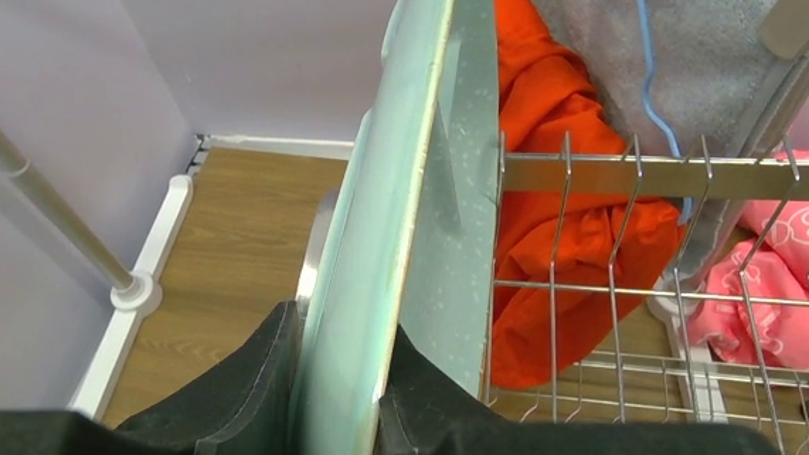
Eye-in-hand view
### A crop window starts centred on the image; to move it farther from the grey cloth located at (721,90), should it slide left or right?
Left

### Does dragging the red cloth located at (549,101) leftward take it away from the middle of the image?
No

